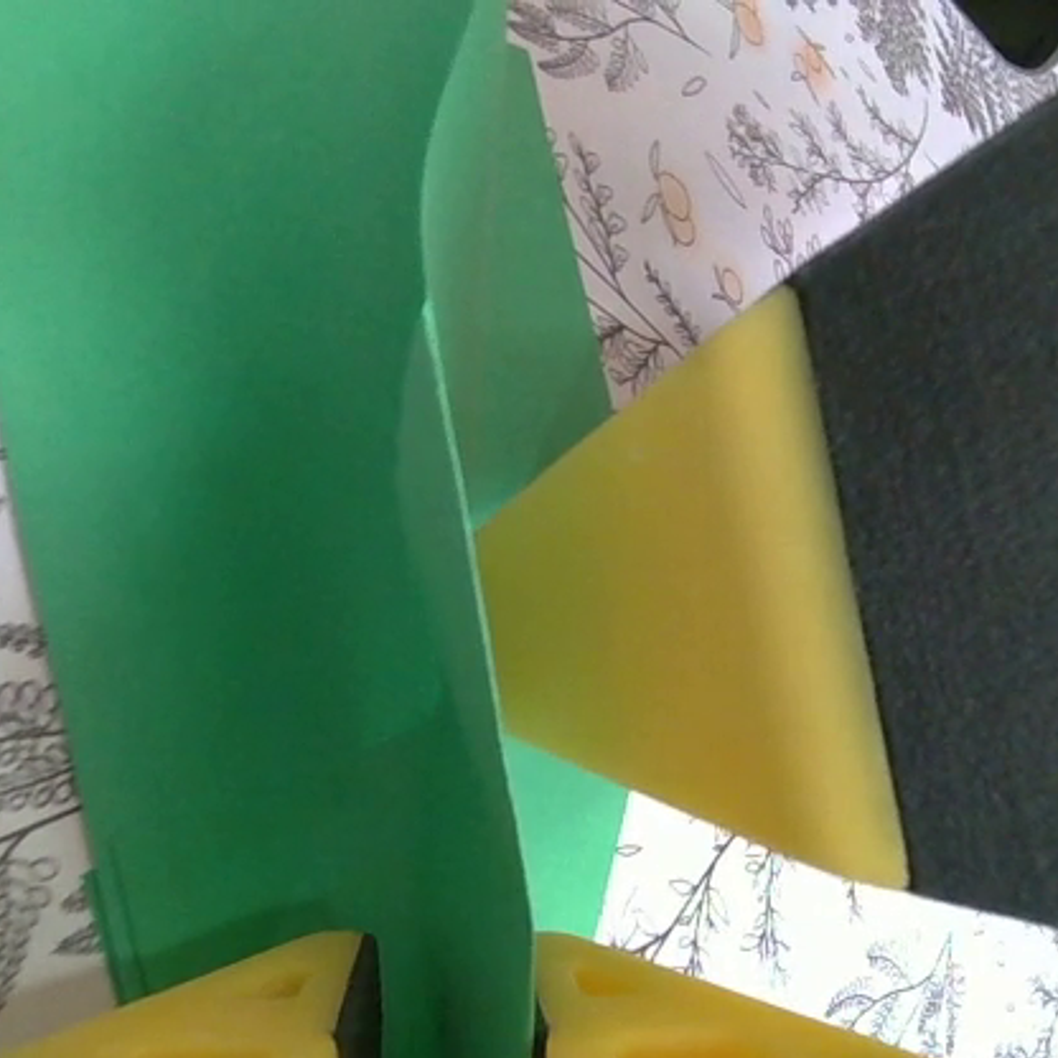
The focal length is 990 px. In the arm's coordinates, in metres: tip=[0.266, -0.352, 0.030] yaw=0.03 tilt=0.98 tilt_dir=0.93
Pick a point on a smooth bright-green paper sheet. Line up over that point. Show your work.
Smooth bright-green paper sheet: pixel (214, 235)
Spot straight below the gripper: (431, 973)
Gap right in the picture ~ -0.023 m
Gap up in the picture ~ 0.075 m
Picture right, in the arm's axes = (cos(yaw), sin(yaw)) = (cos(0.03), sin(0.03)) = (1.000, 0.030)
Picture up, in the arm's axes = (-sin(yaw), cos(yaw)) = (-0.030, 1.000)
Move = gap right * picture right + gap up * picture up = -0.023 * (1.000, 0.030) + 0.075 * (-0.030, 1.000) = (-0.025, 0.074) m
Goal = tip + move = (0.266, -0.352) + (-0.025, 0.074) = (0.241, -0.278) m
Length of the move = sqrt((-0.025)**2 + 0.074**2) = 0.078 m
Lined up already (within 0.02 m)? 0.078 >= 0.02, so no
